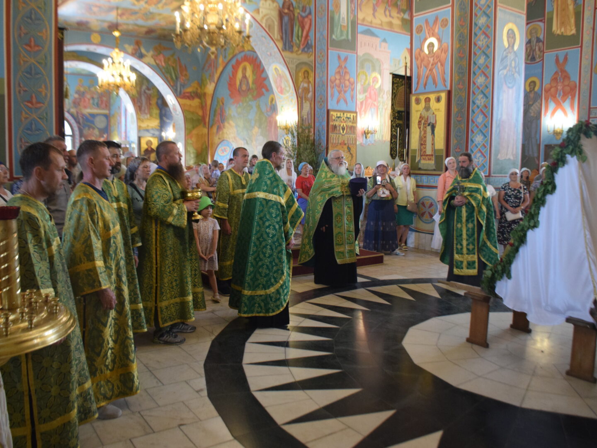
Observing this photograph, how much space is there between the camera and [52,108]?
5.92 metres

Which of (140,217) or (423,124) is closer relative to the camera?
(140,217)

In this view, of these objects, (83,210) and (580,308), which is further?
(580,308)

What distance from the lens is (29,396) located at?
236 cm

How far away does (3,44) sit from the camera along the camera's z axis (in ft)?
18.6

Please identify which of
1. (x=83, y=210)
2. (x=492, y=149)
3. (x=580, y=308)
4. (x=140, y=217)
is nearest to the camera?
(x=83, y=210)

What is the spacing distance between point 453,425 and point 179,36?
31.6 ft

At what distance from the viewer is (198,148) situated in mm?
18826

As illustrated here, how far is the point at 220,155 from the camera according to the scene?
18046mm

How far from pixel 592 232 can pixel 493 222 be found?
8.37ft

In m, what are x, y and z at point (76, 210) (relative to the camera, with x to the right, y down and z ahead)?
(-1.30, -0.08, 2.94)

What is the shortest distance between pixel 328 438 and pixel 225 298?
141 inches

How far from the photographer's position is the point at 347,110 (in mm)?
11898

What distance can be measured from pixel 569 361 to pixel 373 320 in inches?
73.1

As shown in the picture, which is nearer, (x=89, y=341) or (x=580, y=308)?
(x=89, y=341)

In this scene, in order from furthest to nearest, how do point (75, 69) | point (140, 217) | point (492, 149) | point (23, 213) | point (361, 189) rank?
point (75, 69) > point (492, 149) > point (361, 189) > point (140, 217) > point (23, 213)

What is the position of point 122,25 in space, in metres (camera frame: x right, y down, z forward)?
(-5.81, -6.54, 16.60)

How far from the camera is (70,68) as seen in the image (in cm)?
2106

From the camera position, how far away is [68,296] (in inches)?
102

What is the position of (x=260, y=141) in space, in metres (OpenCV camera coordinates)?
(-1.23, -2.65, 16.17)

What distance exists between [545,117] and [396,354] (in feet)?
45.6

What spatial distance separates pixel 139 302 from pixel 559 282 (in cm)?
342

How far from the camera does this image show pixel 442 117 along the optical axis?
9.74 meters
